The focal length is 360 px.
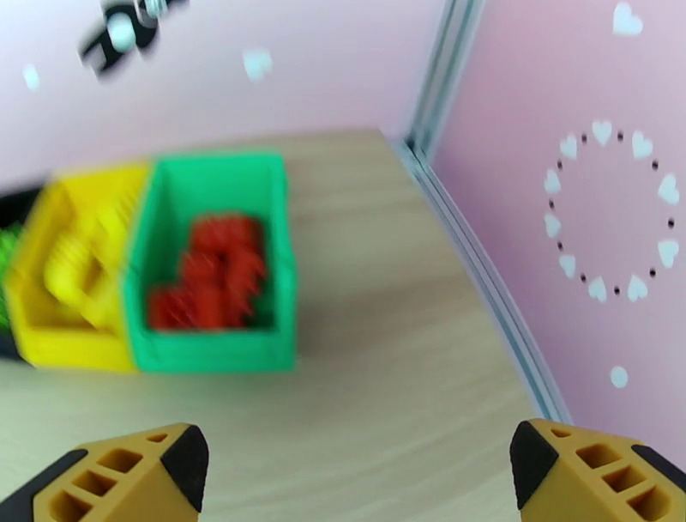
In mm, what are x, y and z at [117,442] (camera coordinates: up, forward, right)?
(-44, 68, -61)

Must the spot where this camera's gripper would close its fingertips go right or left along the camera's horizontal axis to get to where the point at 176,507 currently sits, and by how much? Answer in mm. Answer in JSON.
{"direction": "left", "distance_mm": 48}

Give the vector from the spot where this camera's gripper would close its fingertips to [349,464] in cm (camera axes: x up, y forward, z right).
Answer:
(-9.2, 14.5, -0.5)

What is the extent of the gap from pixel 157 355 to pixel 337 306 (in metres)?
0.159

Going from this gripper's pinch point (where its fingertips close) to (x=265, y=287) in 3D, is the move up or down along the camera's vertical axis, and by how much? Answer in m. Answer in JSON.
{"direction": "up", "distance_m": 0.035}

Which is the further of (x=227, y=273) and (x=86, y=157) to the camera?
(x=86, y=157)

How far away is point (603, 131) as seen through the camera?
250 millimetres

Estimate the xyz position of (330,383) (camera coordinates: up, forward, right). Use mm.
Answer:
(-88, 272, -18)

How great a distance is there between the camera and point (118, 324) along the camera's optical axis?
0.206 meters

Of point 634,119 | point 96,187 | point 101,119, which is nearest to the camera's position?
point 634,119

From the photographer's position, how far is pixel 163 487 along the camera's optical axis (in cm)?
6.4

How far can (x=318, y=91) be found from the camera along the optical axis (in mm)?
427

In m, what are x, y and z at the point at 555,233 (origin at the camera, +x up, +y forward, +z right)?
(0.038, 0.337, 0.214)

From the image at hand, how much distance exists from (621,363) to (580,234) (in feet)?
0.446

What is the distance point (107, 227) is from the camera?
0.809 ft

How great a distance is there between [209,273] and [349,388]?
0.450 ft

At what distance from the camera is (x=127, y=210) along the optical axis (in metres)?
0.257

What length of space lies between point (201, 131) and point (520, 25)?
0.413 m

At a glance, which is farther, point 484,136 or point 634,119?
point 484,136

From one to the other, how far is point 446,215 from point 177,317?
1.114 ft

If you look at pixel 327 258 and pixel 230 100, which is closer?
pixel 327 258

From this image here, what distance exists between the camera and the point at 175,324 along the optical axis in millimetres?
227

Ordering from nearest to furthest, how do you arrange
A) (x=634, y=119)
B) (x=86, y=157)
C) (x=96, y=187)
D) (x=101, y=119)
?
(x=634, y=119) → (x=96, y=187) → (x=101, y=119) → (x=86, y=157)

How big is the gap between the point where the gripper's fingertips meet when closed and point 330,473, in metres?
0.170

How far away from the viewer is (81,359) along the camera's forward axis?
7.88 inches

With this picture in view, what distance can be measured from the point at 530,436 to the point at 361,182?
0.371m

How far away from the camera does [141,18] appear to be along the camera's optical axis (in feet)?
0.855
